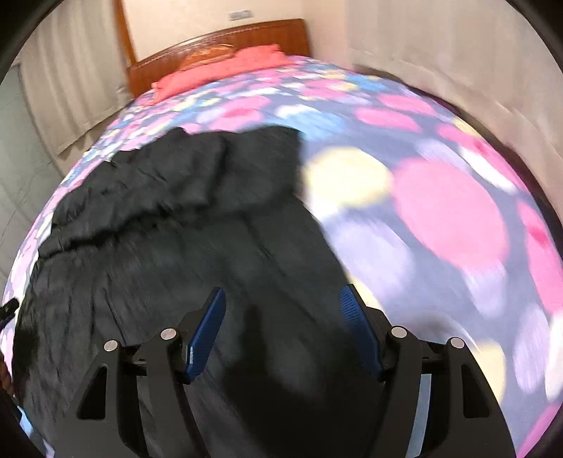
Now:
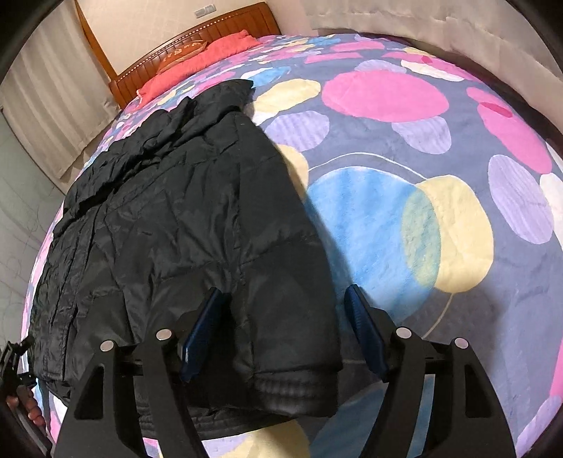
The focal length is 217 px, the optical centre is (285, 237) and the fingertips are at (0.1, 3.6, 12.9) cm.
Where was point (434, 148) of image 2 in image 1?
[492, 310]
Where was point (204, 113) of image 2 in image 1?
[248, 181]
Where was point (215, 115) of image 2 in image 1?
[265, 193]
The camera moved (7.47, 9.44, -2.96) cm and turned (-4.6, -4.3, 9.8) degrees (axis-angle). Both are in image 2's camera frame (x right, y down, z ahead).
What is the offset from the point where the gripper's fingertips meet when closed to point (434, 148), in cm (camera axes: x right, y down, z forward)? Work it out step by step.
Match in image 1: (492, 310)
Lens distortion: too large to triangulate
Depth by eye ≈ 13.5 cm
Right of the camera ≈ 12.2 cm
Down from the camera ≈ -7.2 cm
From the fingertips = (right, down, depth) − fingertips = (12.2, -7.2, 13.5) − (0.1, 3.6, 12.9) = (12.1, -10.8, 0.6) cm
Is that point where the fingertips would close? no
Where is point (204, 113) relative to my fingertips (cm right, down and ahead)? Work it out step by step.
Match in image 1: (248, 181)
Lens distortion: too large to triangulate
Depth by eye ≈ 24.2 cm
Right of the camera ≈ -10.9 cm
Down from the camera ≈ -16.6 cm
From the fingertips = (right, down, depth) − fingertips = (-10.9, -16.6, 24.2) − (0.1, 3.6, 12.9) = (-11.0, -20.2, 11.3) cm
Is that point where the fingertips would close? no
